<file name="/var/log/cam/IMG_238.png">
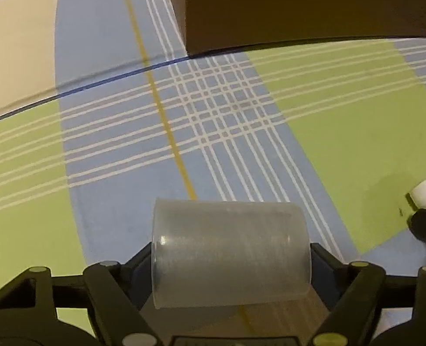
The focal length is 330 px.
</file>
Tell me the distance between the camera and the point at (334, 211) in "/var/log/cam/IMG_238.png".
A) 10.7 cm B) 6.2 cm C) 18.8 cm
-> C
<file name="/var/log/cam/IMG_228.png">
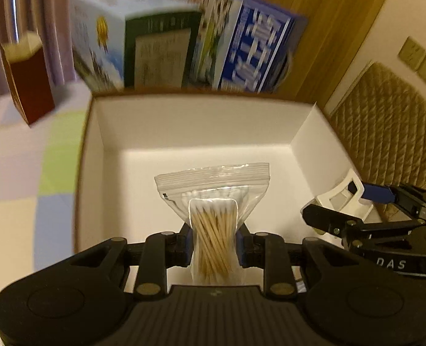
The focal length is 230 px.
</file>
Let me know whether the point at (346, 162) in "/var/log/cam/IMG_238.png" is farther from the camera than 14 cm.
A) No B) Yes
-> B
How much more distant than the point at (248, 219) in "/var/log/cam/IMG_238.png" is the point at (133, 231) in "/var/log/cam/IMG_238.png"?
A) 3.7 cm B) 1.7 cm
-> A
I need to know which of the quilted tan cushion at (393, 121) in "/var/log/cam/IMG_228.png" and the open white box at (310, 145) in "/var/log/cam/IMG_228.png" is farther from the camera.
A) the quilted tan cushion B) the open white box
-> A
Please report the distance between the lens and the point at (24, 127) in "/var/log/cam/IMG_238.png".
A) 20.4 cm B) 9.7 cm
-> A
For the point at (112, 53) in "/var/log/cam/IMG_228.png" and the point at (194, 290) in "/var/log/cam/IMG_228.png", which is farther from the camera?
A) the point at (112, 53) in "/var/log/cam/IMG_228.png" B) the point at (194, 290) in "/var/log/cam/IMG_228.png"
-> A
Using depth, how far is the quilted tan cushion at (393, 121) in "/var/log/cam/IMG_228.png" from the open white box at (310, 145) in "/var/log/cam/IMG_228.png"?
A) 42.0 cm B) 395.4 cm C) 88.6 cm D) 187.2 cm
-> A
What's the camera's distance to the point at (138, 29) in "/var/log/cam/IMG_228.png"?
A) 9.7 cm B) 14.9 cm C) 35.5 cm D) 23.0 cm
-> D
